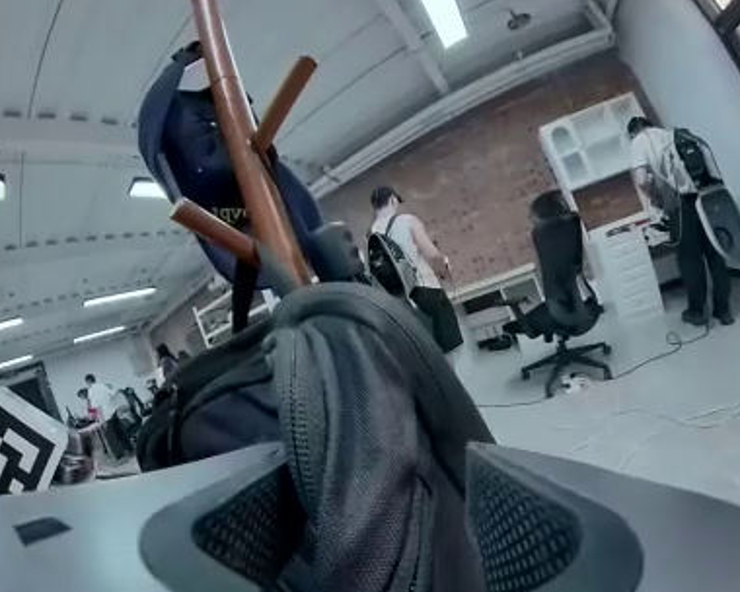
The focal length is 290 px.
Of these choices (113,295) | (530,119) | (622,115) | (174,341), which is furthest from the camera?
(174,341)

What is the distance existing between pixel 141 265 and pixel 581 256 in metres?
5.572

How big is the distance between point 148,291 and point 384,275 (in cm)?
482.8

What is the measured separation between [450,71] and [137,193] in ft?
10.259

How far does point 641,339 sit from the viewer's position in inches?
64.93

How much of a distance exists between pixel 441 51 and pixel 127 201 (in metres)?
3.455

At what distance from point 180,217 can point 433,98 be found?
12.057ft

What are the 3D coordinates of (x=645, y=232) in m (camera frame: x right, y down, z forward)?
(2.213, -0.533, 1.813)

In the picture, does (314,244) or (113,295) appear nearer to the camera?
(314,244)

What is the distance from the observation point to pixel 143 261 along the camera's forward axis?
156.94 inches

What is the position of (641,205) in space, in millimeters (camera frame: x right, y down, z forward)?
(2633, -912, 2176)

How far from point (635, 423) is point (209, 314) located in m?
5.709

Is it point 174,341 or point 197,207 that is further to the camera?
point 174,341

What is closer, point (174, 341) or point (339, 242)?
point (339, 242)

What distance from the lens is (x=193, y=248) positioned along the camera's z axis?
4.328 metres

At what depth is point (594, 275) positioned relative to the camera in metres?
2.328

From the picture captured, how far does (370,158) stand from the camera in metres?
3.248

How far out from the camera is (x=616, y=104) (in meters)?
2.000

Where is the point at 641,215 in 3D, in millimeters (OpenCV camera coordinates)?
(2437, -755, 2025)

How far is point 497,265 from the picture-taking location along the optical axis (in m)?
3.011

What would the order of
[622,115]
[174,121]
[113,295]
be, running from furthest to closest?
[113,295]
[622,115]
[174,121]

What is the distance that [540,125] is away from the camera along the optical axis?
8.351 feet

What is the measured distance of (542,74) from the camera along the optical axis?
2398mm
